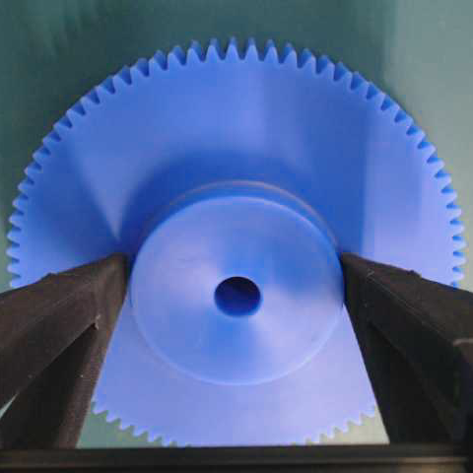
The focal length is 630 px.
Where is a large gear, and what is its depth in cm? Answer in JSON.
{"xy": [232, 167], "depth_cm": 16.0}
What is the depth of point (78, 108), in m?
0.16
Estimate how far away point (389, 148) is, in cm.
16.0
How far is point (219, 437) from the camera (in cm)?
19.5
